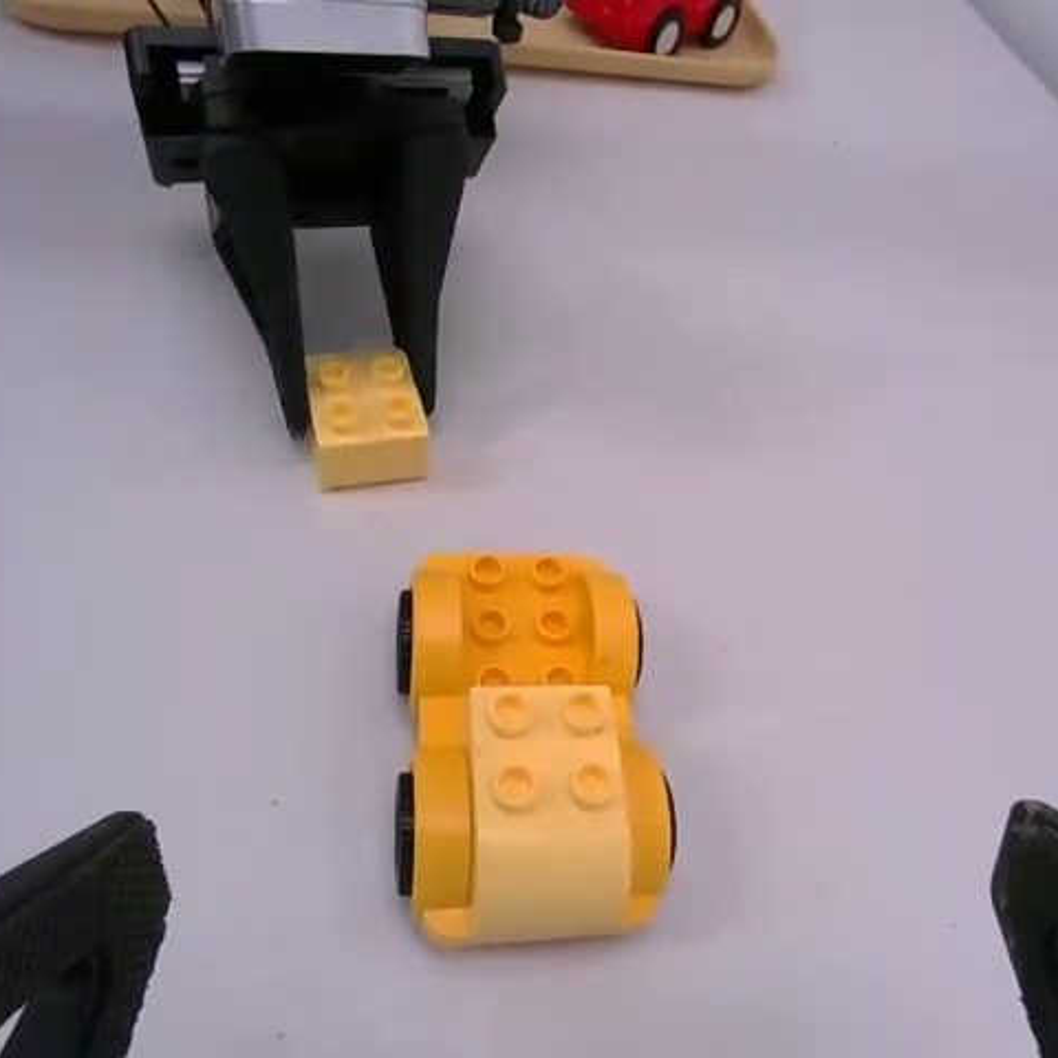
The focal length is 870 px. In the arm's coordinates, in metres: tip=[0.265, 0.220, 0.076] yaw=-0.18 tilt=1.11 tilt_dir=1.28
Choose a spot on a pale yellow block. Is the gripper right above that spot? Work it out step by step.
Pale yellow block: pixel (552, 827)
Where the gripper would land: (470, 1019)
Offset right in the image ≈ 0.011 m
Offset up in the image ≈ 0.028 m
Image right, in the arm's axes = (cos(yaw), sin(yaw)) = (cos(-0.18), sin(-0.18)) = (0.984, -0.179)
Image up, in the arm's axes = (-sin(yaw), cos(yaw)) = (0.179, 0.984)
Move = offset right · image right + offset up · image up = 0.011 · (0.984, -0.179) + 0.028 · (0.179, 0.984) = (0.016, 0.026) m
New position = tip + move = (0.265, 0.220) + (0.016, 0.026) = (0.281, 0.246) m
Distance to move = √(0.016² + 0.026²) = 0.031 m
Lined up (within 0.02 m)? 0.031 ≥ 0.02, so no
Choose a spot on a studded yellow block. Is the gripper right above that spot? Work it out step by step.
Studded yellow block: pixel (364, 406)
Where the gripper would land: (470, 1019)
Offset right in the image ≈ -0.043 m
Offset up in the image ≈ 0.152 m
Image right, in the arm's axes = (cos(yaw), sin(yaw)) = (cos(-0.18), sin(-0.18)) = (0.984, -0.179)
Image up, in the arm's axes = (-sin(yaw), cos(yaw)) = (0.179, 0.984)
Move = offset right · image right + offset up · image up = -0.043 · (0.984, -0.179) + 0.152 · (0.179, 0.984) = (-0.015, 0.157) m
New position = tip + move = (0.265, 0.220) + (-0.015, 0.157) = (0.250, 0.377) m
Distance to move = √((-0.015)² + 0.157²) = 0.158 m
Lined up (within 0.02 m)? 0.158 ≥ 0.02, so no
